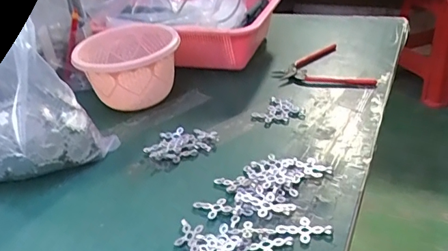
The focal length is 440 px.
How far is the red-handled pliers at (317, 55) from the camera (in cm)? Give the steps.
Edges: (272, 72), (377, 80)
Physical size across the view ≈ 16.2 cm
Size in pixels = √((377 - 272)² + (80 - 72)²) = 105 px
Distance = focal length × physical size / size in pixels = 440 × 16.2 / 105 = 67.9 cm
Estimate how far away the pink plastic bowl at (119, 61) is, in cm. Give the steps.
Edges: (71, 64), (174, 64)
Physical size across the view ≈ 15.0 cm
Size in pixels = 174 - 71 = 103 px
Distance = focal length × physical size / size in pixels = 440 × 15.0 / 103 = 64.1 cm
